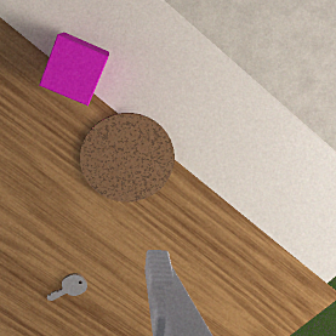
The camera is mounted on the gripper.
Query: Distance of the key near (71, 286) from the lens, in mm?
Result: 409 millimetres.
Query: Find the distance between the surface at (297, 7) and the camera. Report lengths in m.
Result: Depth: 1.119 metres.
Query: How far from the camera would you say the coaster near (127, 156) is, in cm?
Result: Depth: 36.0 centimetres.
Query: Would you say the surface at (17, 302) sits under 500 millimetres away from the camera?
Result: Yep.
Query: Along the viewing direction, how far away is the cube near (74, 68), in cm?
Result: That's 28.5 centimetres.
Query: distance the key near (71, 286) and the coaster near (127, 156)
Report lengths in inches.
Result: Roughly 6.4 inches in a straight line.
